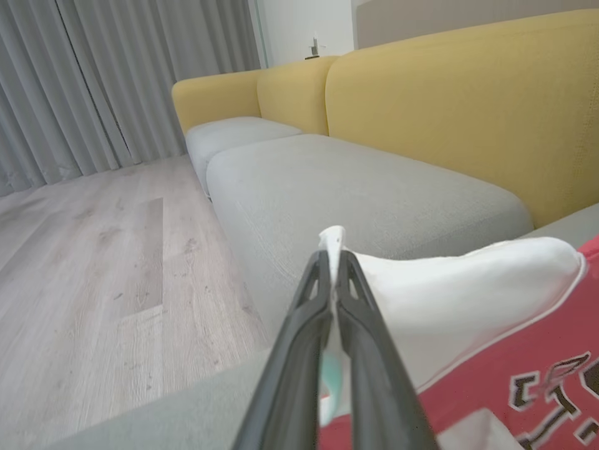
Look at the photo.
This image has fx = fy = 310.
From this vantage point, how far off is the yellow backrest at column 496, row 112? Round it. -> Depth: 0.6 metres.
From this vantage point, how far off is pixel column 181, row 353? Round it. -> Depth: 0.8 metres.
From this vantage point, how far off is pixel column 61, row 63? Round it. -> Depth: 2.7 metres.
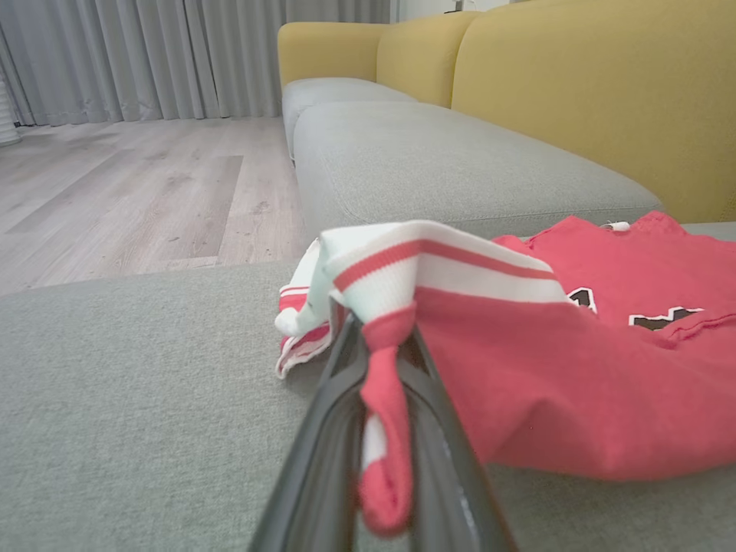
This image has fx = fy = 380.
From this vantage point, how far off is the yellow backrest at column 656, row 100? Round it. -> Depth: 0.6 metres.
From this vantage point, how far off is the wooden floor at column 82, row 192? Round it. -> Depth: 1.6 metres.
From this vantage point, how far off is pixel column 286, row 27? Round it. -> Depth: 2.4 metres.
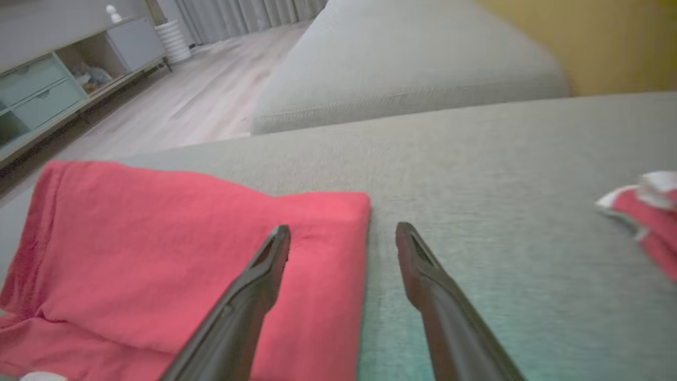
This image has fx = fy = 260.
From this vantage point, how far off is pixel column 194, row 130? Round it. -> Depth: 1.3 metres.
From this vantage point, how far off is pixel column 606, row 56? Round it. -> Depth: 0.3 metres.
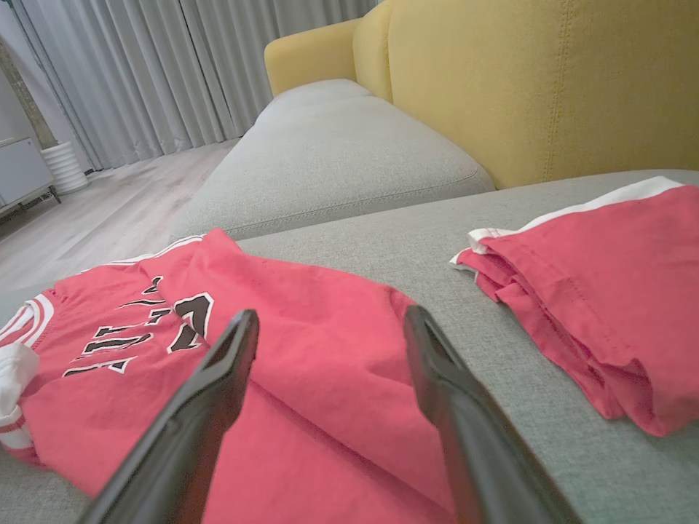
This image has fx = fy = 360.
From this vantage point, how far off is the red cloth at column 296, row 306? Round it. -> Depth: 0.2 metres.
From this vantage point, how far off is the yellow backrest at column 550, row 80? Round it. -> Depth: 0.5 metres.
